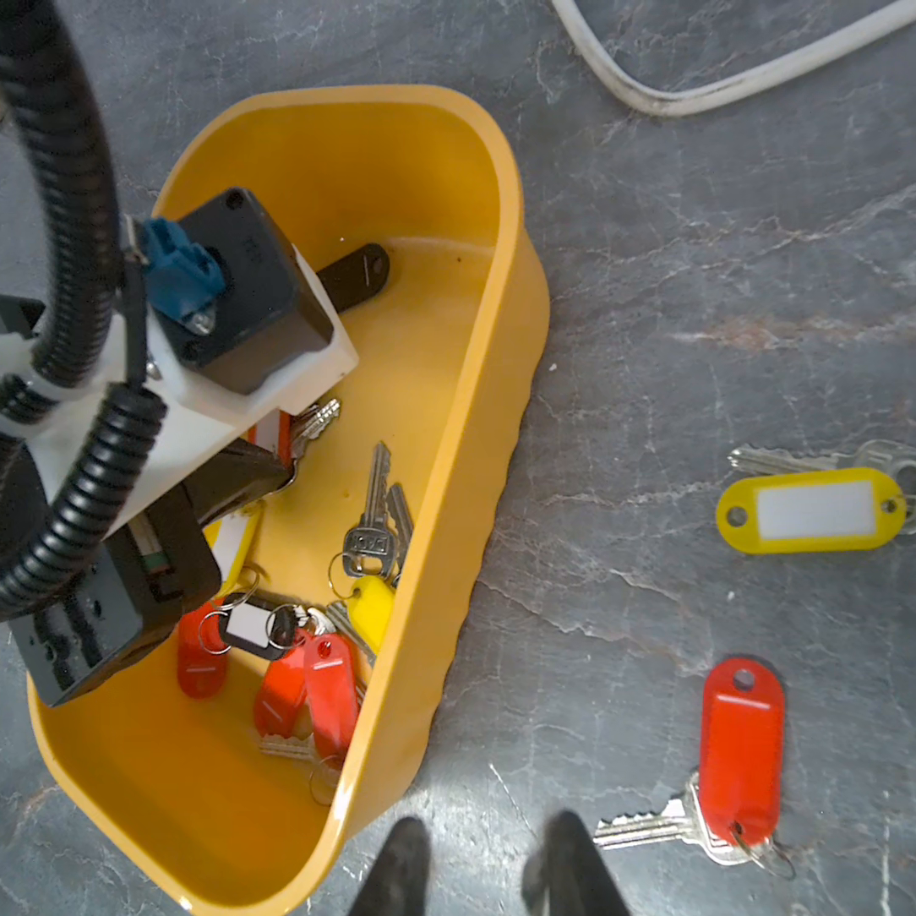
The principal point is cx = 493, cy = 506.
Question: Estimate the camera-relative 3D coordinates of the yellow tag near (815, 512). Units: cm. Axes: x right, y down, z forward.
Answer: (9.7, 0.2, 16.7)

